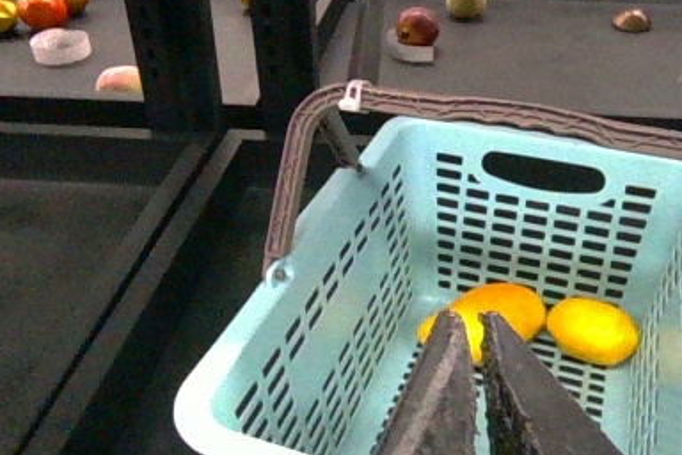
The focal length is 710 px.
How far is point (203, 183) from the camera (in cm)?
81.0
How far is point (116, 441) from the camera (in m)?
0.571
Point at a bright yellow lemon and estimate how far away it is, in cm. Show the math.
Pixel: (595, 329)
Opposite edges: (547, 316), (638, 346)
Apparent size = sqrt((638 - 547)**2 + (346 - 316)**2) = 96 px
True size ~ 8.2 cm
Depth = focal length * true size / apparent size = 710 * 8.2 / 96 = 60.6 cm
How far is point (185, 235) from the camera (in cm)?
70.9
